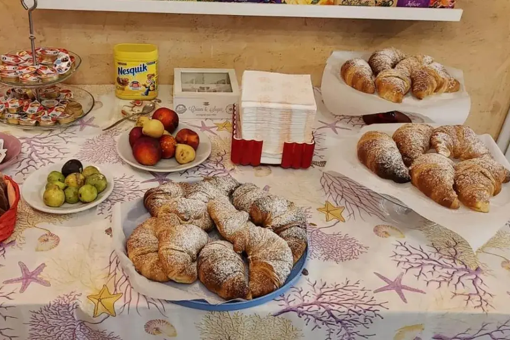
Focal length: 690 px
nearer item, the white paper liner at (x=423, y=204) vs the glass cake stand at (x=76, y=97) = the white paper liner
